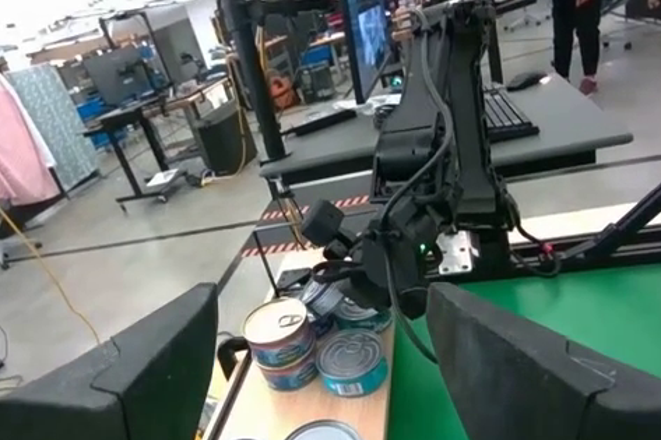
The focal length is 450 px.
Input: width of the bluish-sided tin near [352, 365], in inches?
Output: about 3.2 in
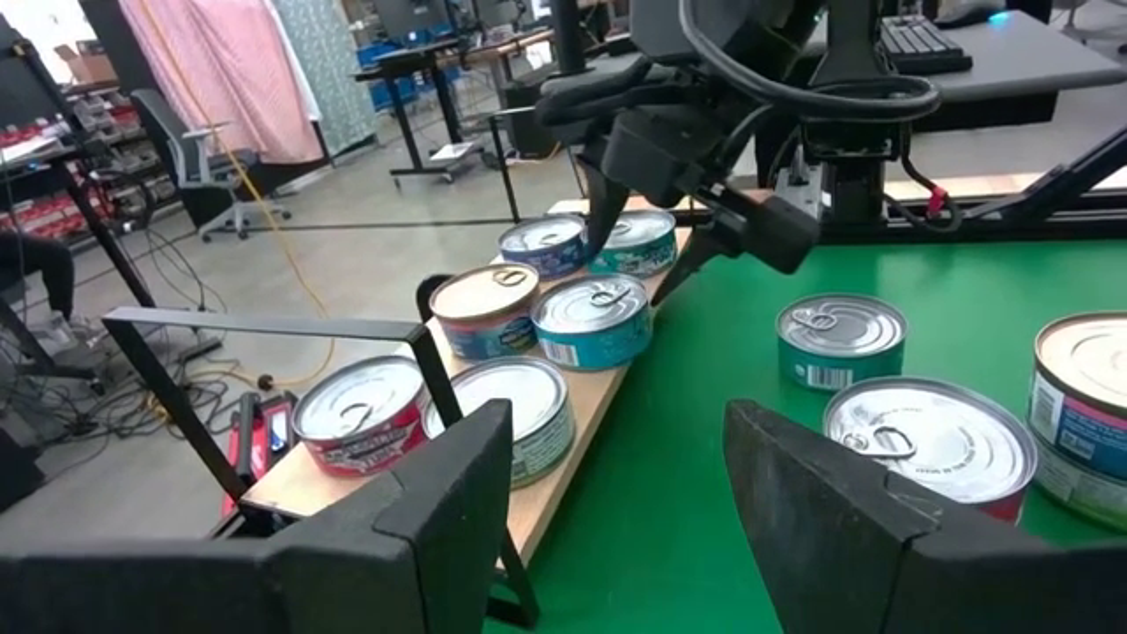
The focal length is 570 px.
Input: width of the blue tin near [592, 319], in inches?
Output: about 3.1 in
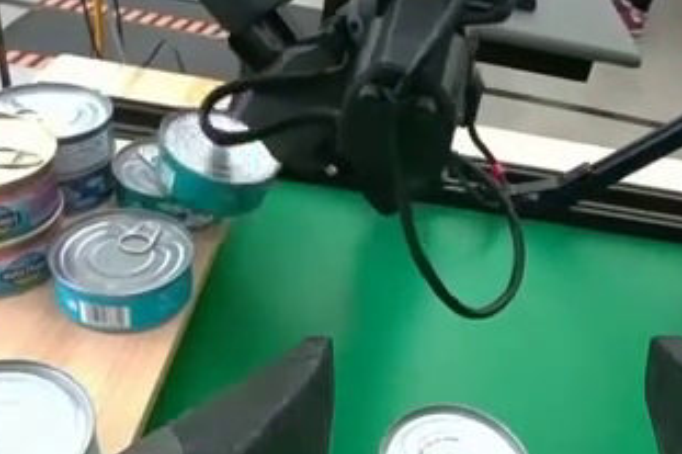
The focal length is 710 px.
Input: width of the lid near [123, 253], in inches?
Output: about 3.2 in
